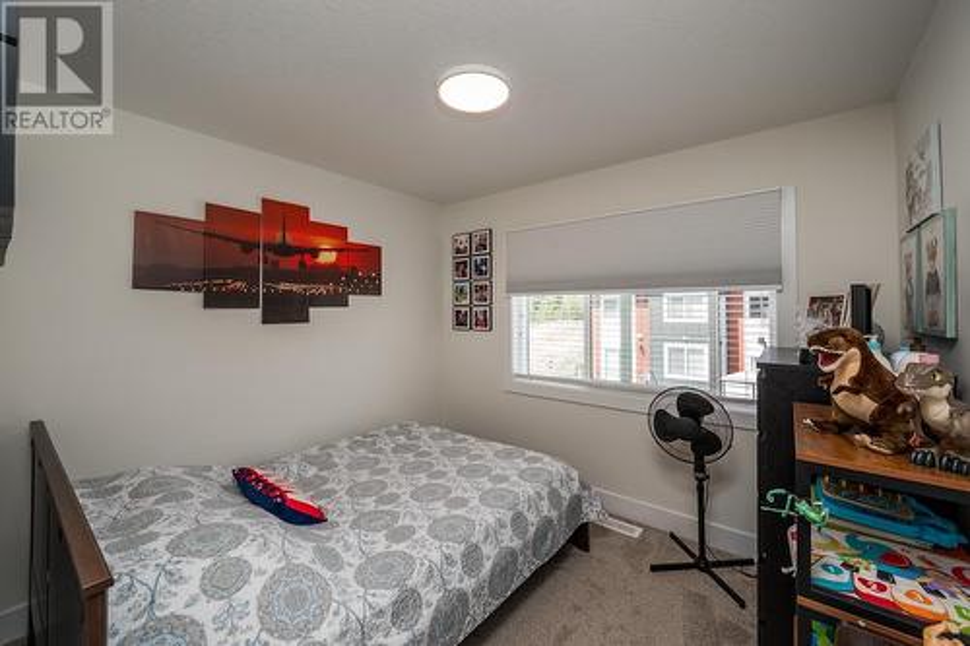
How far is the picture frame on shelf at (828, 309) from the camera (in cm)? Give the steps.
Edges: (806, 313), (847, 314)
Physical size ≈ 20.3 cm
Apparent size = √((847 − 806)² + (314 − 313)²) = 41 px
Focal length ≈ 410 px
Distance from the camera = focal length × physical size / apparent size = 410 × 20.3 / 41 = 203.0 cm
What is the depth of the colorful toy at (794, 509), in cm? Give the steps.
Edges: (762, 499), (829, 519)
Physical size ≈ 15.7 cm
Apparent size = √((829 − 762)² + (519 − 499)²) = 70 px
Distance from the camera = focal length × physical size / apparent size = 410 × 15.7 / 70 = 92.0 cm
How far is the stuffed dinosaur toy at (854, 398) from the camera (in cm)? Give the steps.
Edges: (859, 332), (860, 445)
Physical size ≈ 30.2 cm
Apparent size = √((860 − 859)² + (445 − 332)²) = 113 px
Distance from the camera = focal length × physical size / apparent size = 410 × 30.2 / 113 = 109.6 cm
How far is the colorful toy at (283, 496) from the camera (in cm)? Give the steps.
Edges: (232, 470), (322, 523)
Physical size ≈ 44.5 cm
Apparent size = √((322 − 232)² + (523 − 470)²) = 104 px
Distance from the camera = focal length × physical size / apparent size = 410 × 44.5 / 104 = 175.4 cm
